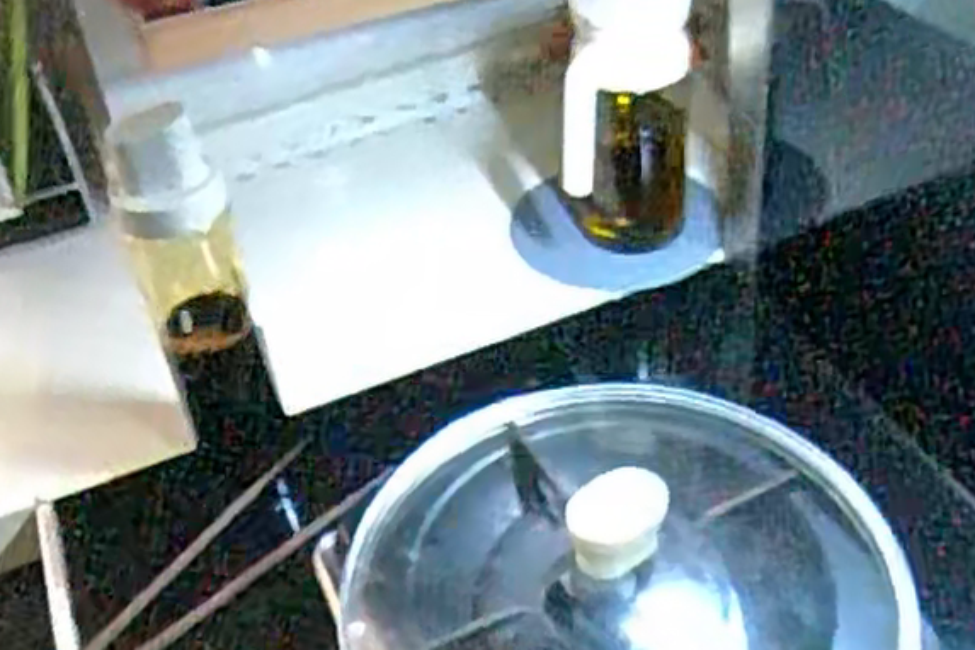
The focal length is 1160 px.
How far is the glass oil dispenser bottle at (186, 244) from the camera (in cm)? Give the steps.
Edge pixels: (140, 110), (218, 350)
Real span ≈ 14.5 cm
Span in pixels = sqrt((218 - 140)^2 + (350 - 110)^2) = 252 px
Distance from the camera = focal length * real span / span in pixels = 1160 * 14.5 / 252 = 66.7 cm
